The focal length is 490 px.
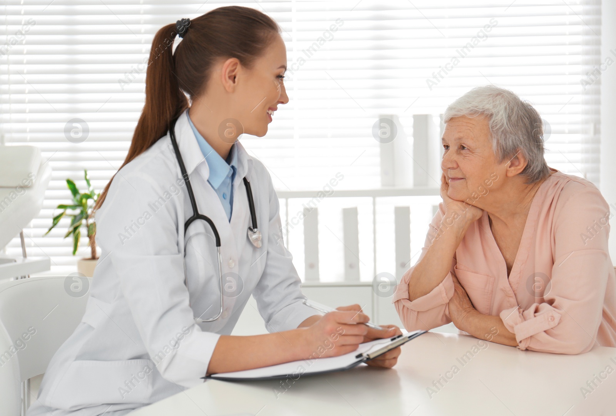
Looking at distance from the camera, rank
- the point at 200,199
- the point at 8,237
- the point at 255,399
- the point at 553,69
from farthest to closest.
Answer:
the point at 553,69, the point at 8,237, the point at 200,199, the point at 255,399

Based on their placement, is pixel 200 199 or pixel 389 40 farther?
pixel 389 40

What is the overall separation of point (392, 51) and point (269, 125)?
2.88ft

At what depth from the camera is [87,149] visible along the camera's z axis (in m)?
3.15

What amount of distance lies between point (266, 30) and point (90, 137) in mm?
2321

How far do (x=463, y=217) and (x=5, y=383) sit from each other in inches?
46.5

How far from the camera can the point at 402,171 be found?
265 cm

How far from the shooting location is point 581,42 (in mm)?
2949

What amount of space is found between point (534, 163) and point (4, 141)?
3.14 meters

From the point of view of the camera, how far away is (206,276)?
108cm

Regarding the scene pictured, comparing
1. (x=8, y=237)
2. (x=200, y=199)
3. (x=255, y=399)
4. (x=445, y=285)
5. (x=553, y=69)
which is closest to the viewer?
(x=255, y=399)

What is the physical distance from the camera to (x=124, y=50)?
3.09 m

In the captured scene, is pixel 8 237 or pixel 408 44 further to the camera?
pixel 408 44

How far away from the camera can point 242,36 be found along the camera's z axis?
3.78 ft

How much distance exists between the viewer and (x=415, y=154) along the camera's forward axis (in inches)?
101

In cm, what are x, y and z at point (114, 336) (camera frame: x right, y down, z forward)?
(-41, 27, 105)

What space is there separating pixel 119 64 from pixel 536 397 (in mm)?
3026

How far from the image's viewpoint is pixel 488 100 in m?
1.38

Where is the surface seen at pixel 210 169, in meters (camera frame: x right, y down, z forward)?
(-0.24, -0.09, 1.19)

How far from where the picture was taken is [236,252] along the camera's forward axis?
3.78 ft

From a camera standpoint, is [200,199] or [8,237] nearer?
[200,199]

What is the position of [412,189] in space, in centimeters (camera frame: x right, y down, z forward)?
(53, -9, 250)

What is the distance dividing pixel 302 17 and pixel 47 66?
1.64 m
